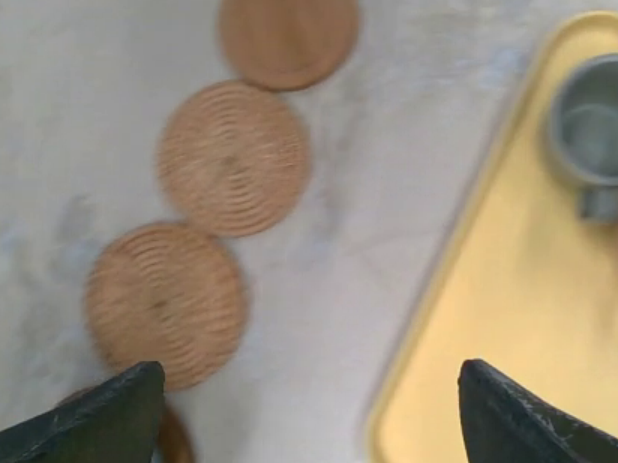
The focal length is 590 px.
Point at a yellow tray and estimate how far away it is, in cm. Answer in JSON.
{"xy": [530, 294], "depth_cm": 34.5}
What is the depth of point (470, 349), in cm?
34.8
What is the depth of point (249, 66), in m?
0.37
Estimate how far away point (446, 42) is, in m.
0.36
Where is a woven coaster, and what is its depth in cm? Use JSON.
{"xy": [233, 152], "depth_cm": 36.8}
